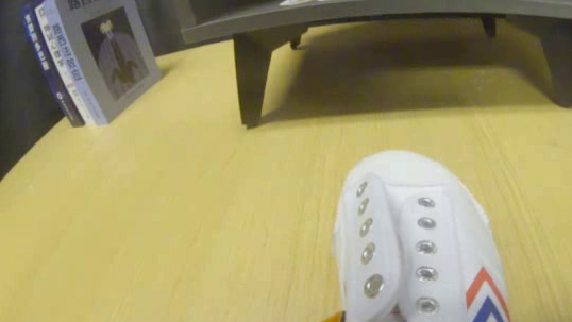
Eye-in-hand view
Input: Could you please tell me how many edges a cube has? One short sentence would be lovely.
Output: A cube has twelve edges.
Input: What's the camera's distance to the spot at (x=154, y=244)?
Output: about 9.4 inches
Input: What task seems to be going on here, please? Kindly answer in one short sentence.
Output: The gripper seems to be reaching for or handling a white shoe with no laces.
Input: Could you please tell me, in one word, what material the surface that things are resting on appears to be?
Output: Wood
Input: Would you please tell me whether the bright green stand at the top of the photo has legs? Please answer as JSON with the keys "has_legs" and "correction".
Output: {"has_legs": true, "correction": "The stand is dark grey, not bright green."}
Input: how far the surface at (x=257, y=155) from the spot at (x=154, y=244)
Output: about 4.7 inches
